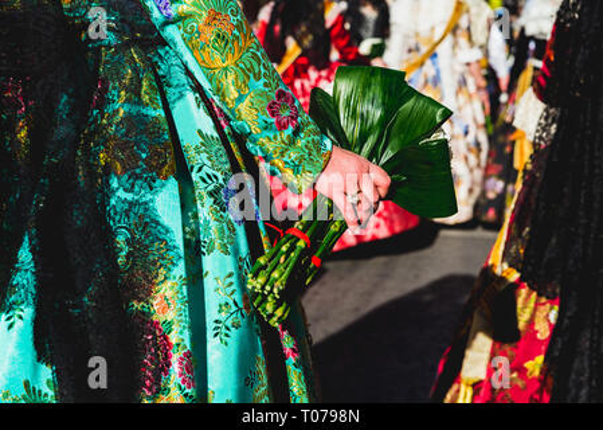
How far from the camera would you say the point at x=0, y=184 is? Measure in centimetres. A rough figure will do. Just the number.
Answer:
105
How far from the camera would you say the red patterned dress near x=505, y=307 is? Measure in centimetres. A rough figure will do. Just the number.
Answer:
153
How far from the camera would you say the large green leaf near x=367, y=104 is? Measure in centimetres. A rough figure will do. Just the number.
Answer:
121
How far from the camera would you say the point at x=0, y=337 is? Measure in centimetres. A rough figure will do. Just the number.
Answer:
104
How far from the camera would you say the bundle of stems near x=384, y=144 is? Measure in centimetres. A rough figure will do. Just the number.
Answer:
121
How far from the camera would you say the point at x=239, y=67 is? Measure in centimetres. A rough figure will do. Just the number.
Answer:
109
